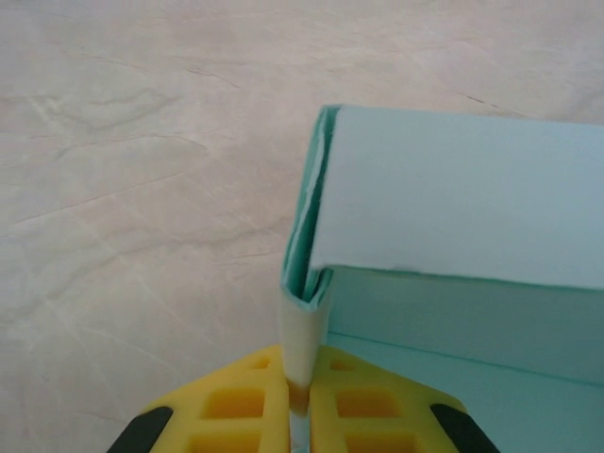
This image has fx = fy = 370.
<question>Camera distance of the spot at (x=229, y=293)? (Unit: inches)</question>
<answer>I'd say 6.8in.</answer>
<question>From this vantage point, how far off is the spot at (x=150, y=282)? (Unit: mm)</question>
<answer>About 182mm.</answer>
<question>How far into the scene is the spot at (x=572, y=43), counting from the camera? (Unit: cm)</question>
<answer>22.6cm, roughly.</answer>
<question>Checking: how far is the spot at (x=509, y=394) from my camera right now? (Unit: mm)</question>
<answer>It's roughly 142mm from the lens.</answer>
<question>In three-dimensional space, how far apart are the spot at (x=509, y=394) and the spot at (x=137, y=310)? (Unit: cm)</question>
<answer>roughly 16.3cm</answer>
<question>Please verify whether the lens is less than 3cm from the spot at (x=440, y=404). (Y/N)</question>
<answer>N</answer>
